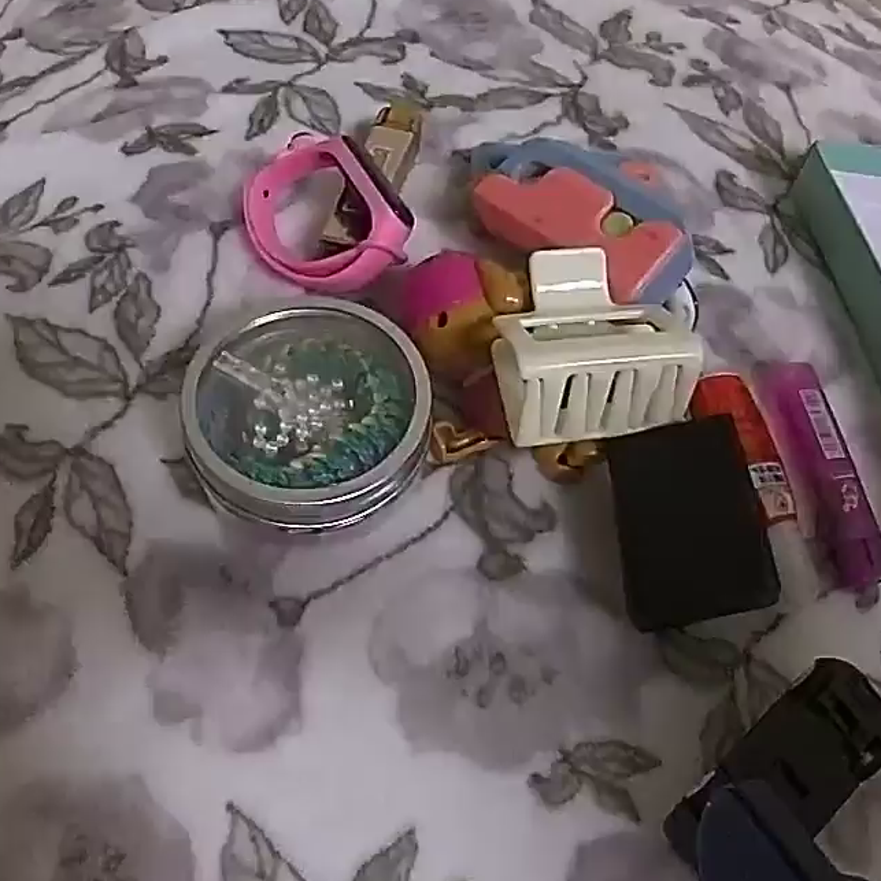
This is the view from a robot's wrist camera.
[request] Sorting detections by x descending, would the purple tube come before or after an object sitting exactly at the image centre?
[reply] before
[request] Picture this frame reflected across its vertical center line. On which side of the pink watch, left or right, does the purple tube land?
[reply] left
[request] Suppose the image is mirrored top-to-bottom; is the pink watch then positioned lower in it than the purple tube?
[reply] yes
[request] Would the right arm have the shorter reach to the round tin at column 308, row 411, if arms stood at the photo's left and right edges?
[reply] no
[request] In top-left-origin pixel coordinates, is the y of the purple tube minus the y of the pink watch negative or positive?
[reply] positive
